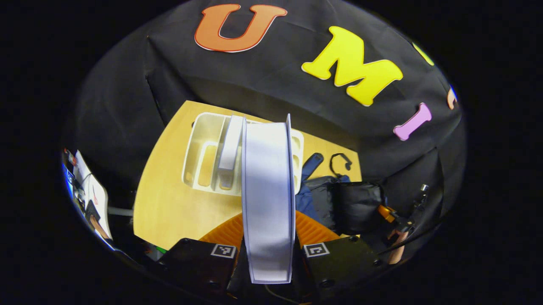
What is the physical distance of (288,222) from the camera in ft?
0.299

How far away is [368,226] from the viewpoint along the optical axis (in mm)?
346

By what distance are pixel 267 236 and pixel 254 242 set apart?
13 mm

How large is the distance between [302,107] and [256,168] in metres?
0.514

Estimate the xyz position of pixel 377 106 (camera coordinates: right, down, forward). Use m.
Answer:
(0.473, -0.238, 0.419)

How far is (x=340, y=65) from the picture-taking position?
310mm

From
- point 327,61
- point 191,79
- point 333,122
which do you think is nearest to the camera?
point 327,61

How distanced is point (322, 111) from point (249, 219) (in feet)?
1.883

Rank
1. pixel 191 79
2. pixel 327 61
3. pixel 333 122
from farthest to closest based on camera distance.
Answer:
pixel 333 122, pixel 191 79, pixel 327 61

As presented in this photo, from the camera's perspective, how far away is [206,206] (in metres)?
0.388

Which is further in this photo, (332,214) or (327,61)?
(332,214)

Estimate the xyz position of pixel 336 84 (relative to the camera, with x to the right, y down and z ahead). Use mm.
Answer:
(244, -293, 394)

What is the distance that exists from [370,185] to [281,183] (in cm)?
49.6

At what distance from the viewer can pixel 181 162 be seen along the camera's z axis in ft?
1.367

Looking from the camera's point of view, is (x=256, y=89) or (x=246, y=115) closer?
(x=256, y=89)

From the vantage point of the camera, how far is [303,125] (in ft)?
2.106

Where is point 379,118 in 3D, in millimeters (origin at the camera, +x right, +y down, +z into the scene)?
(527, -196, 467)

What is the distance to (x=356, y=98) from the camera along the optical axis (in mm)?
419

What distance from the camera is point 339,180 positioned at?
52.5 centimetres

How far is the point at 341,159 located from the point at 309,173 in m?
0.272

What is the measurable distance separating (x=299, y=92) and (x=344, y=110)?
22.1 cm

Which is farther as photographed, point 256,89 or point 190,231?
point 256,89

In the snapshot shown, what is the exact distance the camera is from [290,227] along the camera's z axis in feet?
0.295
